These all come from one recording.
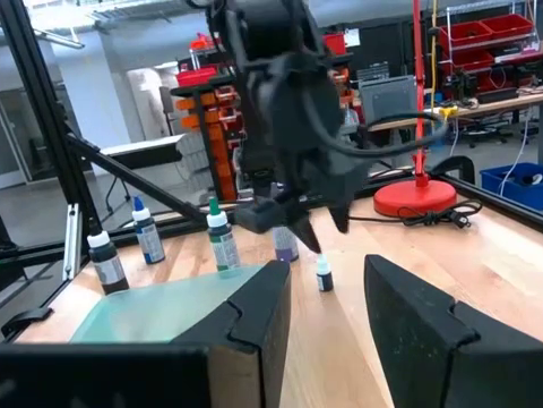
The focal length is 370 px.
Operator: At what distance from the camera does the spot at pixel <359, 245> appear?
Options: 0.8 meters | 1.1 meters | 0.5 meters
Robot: 0.5 meters
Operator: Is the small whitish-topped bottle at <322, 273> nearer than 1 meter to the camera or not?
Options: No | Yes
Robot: Yes
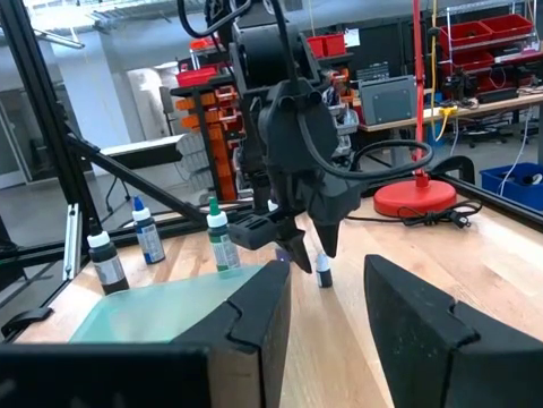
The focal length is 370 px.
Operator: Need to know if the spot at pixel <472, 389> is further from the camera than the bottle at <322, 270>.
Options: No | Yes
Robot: No
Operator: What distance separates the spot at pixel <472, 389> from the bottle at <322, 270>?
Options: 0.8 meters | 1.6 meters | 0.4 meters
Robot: 0.4 meters
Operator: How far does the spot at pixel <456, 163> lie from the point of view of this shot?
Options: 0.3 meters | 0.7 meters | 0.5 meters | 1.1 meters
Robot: 0.7 meters
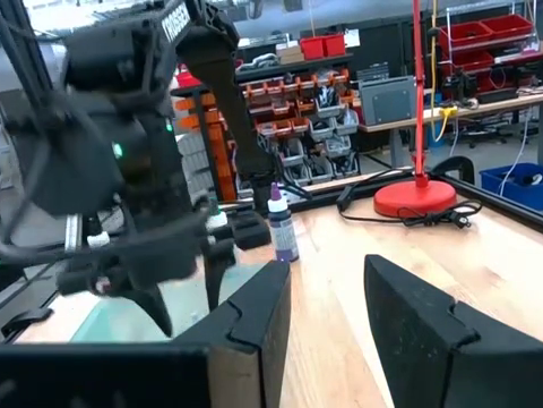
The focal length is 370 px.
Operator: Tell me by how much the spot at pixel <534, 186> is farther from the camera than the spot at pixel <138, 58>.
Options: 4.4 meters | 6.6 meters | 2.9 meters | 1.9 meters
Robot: 1.9 meters
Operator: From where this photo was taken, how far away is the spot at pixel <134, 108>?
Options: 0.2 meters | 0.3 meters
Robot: 0.3 meters
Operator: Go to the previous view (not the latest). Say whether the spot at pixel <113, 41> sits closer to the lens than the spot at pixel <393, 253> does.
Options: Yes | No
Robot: No
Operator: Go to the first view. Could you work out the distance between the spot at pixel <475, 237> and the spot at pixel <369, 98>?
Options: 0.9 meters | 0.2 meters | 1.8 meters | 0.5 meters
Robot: 1.8 meters
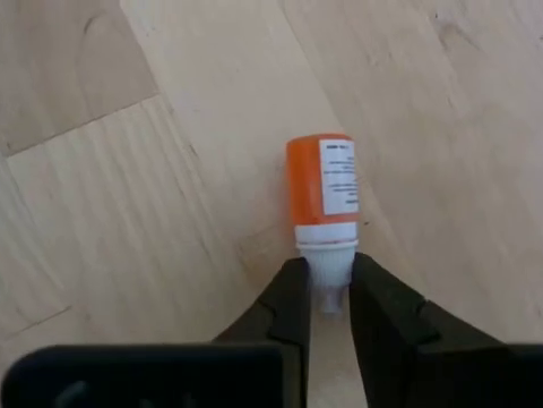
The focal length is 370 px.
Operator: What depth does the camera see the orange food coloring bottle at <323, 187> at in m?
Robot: 0.1 meters
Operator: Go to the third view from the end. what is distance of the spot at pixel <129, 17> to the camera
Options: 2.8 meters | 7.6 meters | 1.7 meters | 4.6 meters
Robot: 4.6 meters
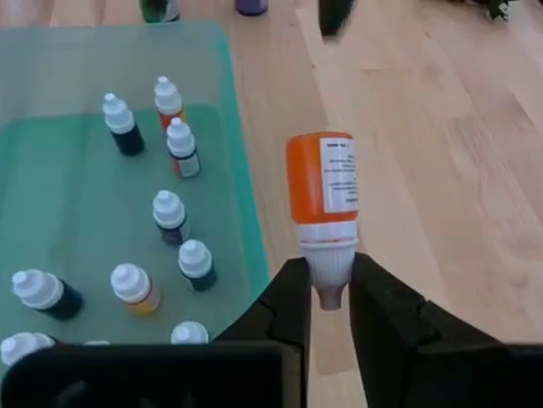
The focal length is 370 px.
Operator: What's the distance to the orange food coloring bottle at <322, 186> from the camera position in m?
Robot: 0.1 meters
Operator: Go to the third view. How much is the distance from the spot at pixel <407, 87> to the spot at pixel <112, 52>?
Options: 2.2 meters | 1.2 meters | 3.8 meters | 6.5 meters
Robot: 2.2 meters
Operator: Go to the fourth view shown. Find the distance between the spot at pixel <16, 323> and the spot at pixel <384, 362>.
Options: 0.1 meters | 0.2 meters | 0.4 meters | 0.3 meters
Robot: 0.1 meters
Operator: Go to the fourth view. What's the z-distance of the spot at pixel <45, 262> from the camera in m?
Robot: 0.1 meters
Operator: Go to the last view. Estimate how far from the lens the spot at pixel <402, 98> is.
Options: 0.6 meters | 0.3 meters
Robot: 0.3 meters
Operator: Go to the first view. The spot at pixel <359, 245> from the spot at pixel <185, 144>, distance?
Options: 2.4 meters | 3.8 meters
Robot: 2.4 meters
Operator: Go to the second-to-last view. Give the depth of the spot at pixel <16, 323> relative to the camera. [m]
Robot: 0.1 meters
